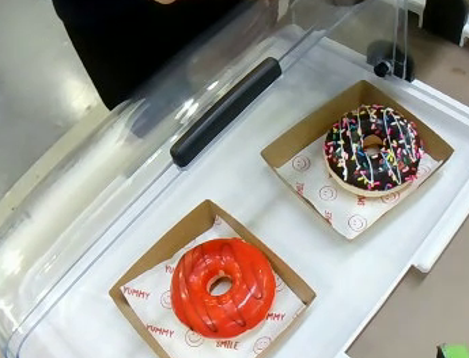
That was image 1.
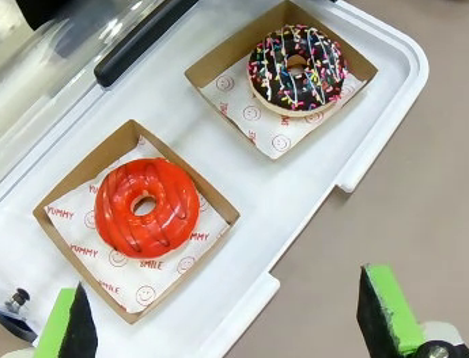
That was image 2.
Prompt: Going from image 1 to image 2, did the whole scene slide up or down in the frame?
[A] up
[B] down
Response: A

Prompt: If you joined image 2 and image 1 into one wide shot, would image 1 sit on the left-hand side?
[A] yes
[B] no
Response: A

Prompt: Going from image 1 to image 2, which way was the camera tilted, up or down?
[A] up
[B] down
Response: B

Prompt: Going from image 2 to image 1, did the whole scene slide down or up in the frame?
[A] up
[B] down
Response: B

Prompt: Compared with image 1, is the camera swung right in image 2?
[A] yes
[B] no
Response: A

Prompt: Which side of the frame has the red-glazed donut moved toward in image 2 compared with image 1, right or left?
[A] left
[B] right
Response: A

